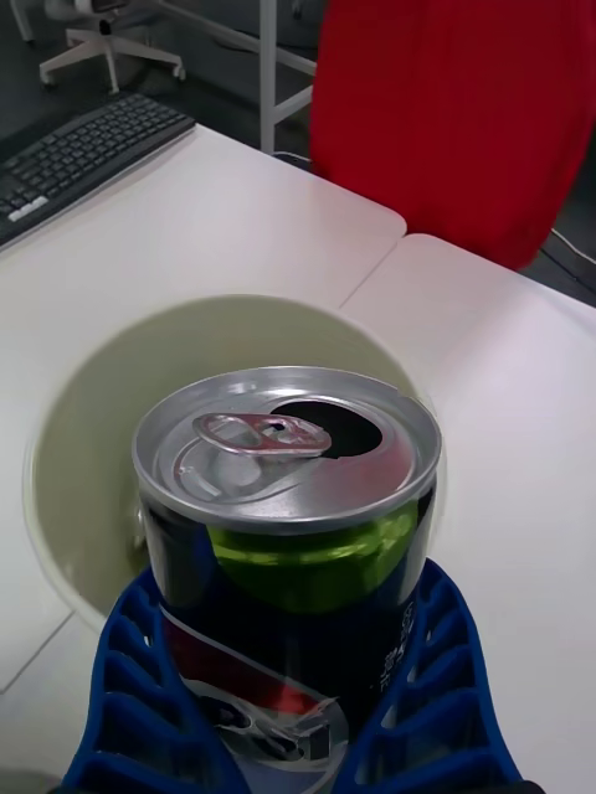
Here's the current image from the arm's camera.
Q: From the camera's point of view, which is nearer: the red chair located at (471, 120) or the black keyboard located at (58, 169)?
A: The red chair.
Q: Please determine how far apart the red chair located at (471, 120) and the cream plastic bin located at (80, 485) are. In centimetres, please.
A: Roughly 60.4 cm.
